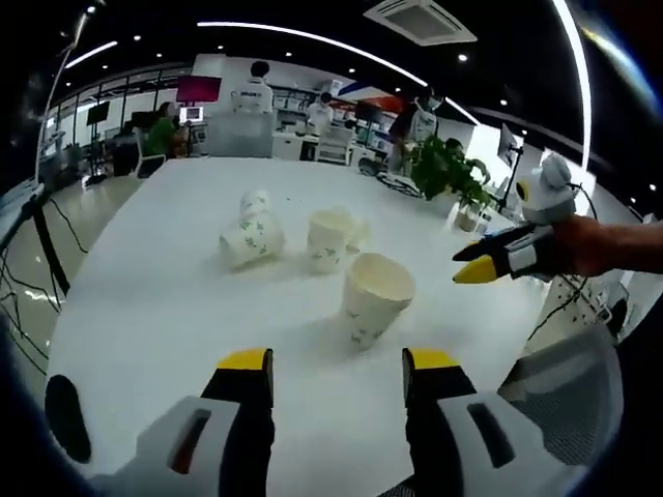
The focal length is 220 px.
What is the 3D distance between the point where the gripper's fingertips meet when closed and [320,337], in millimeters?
136

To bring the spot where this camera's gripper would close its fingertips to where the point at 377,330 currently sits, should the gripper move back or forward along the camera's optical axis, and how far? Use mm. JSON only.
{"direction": "forward", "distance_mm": 94}

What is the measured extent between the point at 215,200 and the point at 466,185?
0.855m

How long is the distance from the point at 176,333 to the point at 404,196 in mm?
965

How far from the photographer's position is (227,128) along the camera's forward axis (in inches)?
45.96

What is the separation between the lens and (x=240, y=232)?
0.290 metres

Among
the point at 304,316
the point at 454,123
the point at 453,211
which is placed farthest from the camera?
the point at 454,123

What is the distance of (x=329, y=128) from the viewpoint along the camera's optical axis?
2.531 meters

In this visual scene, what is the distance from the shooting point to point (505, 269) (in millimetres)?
183

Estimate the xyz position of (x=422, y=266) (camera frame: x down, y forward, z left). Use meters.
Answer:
(0.037, 0.444, -0.182)

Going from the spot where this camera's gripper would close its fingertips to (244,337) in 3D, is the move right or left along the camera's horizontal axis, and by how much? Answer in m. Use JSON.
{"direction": "left", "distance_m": 0.102}

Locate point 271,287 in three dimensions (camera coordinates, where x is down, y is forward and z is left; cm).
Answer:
(5.4, 29.9, 9.3)

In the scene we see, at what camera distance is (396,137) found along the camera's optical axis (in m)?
1.477

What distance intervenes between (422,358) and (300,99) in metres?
4.256

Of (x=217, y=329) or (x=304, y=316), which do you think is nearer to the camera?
(x=217, y=329)

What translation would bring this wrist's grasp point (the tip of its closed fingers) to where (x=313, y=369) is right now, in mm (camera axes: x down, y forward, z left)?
(77, 84, 23)

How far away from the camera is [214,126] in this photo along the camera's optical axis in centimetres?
111.4

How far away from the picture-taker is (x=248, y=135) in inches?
49.76

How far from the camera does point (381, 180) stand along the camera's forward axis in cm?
110.8

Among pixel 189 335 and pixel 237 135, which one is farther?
pixel 237 135

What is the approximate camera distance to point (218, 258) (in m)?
0.320

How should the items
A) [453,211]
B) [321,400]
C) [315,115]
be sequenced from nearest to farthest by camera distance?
[321,400]
[453,211]
[315,115]

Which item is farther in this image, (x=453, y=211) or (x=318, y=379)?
(x=453, y=211)

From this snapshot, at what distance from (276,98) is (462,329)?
4.070m

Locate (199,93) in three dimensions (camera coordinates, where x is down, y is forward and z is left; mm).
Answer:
(-1637, 1521, 1449)

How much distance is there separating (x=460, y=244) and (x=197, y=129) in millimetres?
3982

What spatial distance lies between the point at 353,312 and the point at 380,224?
41.2 cm
